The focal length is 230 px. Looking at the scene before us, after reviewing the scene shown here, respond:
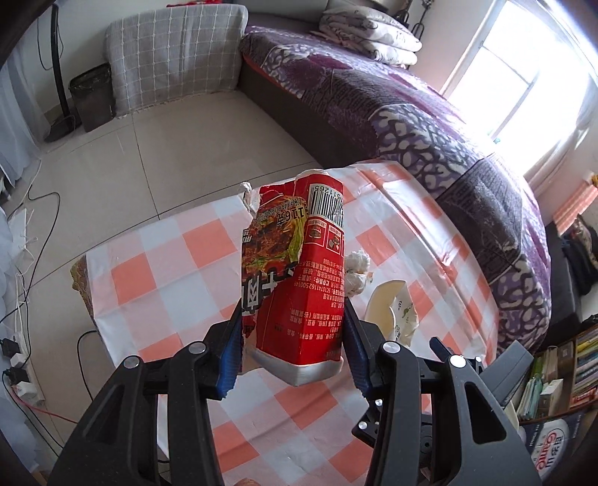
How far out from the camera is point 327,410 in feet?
0.719

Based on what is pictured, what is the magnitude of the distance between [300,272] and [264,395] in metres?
0.199

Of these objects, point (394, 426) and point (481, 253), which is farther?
point (481, 253)

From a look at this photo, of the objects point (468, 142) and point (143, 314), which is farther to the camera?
point (468, 142)

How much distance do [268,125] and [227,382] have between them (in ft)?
3.376

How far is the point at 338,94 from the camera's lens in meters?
0.602

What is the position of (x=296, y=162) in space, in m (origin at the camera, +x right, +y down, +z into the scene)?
(0.007, -0.325, 0.836)

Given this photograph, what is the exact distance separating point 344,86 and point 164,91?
86.1cm

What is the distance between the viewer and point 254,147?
818mm

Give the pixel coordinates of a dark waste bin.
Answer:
[92,97]

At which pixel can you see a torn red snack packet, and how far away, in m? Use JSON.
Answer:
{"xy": [299, 262], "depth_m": 0.092}

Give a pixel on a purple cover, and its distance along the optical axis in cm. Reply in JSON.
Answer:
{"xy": [411, 112], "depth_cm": 55.1}

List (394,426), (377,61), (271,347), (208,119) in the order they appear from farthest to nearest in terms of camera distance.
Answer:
(377,61) > (208,119) > (271,347) > (394,426)

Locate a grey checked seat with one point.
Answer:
(176,56)

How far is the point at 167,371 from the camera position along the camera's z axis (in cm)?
6.6

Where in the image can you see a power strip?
[33,379]

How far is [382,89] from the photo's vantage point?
1.955 feet

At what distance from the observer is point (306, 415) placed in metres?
0.211

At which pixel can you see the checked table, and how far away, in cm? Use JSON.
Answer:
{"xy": [168, 269], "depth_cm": 25.2}

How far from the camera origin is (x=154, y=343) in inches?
8.17

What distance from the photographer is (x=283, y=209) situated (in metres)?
0.108

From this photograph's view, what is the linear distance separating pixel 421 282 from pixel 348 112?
535 mm

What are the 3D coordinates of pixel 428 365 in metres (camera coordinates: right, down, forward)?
(0.052, 0.045, 0.069)
